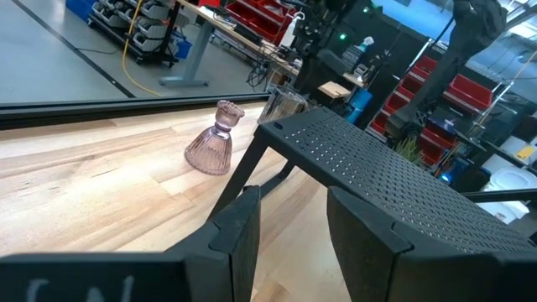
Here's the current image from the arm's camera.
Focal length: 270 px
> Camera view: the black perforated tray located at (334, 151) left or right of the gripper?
right
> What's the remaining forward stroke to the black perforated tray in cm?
15.3
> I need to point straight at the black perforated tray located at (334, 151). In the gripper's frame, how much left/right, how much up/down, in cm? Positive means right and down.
5.1, 3.3
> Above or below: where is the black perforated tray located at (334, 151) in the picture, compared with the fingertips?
above
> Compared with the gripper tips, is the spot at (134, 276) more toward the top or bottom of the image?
bottom
